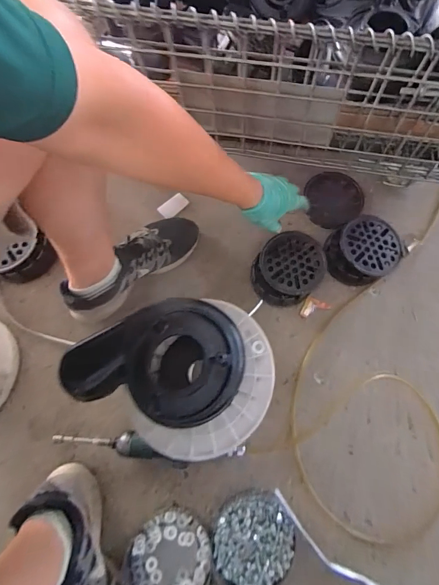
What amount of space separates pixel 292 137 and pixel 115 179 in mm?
423

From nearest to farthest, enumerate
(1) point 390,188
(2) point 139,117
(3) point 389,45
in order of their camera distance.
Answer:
(2) point 139,117 → (3) point 389,45 → (1) point 390,188

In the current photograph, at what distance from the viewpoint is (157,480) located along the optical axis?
64.6 centimetres

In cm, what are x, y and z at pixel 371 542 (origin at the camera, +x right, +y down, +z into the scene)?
(25.5, 39.7, 59.5)

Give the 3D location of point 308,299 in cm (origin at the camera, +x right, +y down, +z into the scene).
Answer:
(19.2, 0.6, 69.8)

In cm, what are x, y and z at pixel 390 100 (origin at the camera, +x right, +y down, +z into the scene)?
(26.5, -29.8, 44.7)

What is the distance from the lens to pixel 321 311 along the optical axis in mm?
688

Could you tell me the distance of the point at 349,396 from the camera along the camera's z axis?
639 millimetres

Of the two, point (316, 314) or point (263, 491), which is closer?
point (263, 491)

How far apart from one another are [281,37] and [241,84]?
92 millimetres

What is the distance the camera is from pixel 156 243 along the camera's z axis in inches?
26.82

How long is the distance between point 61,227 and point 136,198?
33.5 cm

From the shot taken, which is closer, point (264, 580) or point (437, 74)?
point (437, 74)

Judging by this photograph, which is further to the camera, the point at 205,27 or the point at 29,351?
the point at 29,351

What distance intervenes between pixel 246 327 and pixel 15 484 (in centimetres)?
50.1

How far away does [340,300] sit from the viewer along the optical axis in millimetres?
685

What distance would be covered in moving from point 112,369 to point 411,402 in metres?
0.524

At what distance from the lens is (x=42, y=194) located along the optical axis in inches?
16.58

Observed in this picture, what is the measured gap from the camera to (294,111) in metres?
0.476

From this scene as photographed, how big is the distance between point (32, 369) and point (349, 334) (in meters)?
0.616

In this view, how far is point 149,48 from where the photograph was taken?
0.433 metres

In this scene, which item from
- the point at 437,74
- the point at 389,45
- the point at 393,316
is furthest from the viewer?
the point at 393,316

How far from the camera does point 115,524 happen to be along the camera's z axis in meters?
0.638
